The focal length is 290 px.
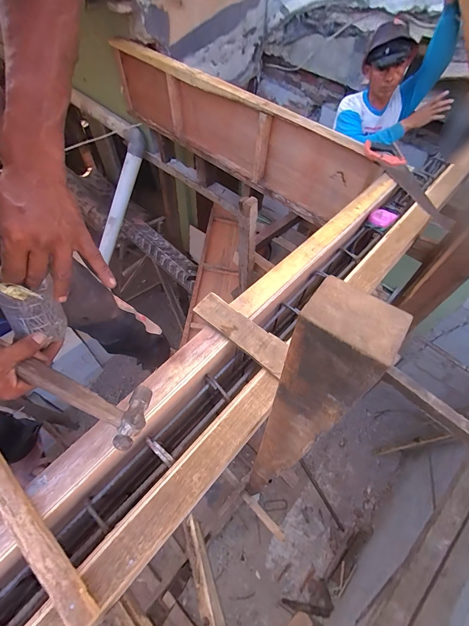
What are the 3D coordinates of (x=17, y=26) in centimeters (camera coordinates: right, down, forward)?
(-20.1, -26.5, 26.5)

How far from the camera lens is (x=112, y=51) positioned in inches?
65.23

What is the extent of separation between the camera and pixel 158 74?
151.3cm

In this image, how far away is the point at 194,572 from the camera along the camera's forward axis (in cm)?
141.1

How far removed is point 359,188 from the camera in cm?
123.6

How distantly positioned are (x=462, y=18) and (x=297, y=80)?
3.949ft

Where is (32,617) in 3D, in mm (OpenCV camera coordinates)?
(-296, 445, 420)

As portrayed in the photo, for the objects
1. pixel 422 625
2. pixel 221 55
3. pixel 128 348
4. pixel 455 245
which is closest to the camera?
pixel 455 245

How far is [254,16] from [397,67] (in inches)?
40.78

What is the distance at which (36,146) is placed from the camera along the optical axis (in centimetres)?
28.8

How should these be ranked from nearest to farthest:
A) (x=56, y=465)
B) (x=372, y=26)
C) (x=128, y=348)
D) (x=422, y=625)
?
(x=56, y=465) < (x=128, y=348) < (x=422, y=625) < (x=372, y=26)

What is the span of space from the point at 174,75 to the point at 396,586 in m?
2.808

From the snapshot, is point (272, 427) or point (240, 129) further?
point (240, 129)

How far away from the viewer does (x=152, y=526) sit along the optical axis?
47.8 cm

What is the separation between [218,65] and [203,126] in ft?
2.222

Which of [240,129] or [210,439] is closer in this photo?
[210,439]

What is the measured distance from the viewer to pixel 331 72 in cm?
180.6

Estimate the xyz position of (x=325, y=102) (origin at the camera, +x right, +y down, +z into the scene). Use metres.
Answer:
(0.626, -1.441, 1.964)

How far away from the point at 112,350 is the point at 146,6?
5.480 ft

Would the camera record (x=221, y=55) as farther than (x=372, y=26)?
Yes

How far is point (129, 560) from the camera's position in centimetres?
45.5

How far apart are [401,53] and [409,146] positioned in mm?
630

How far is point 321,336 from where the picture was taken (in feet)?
0.662
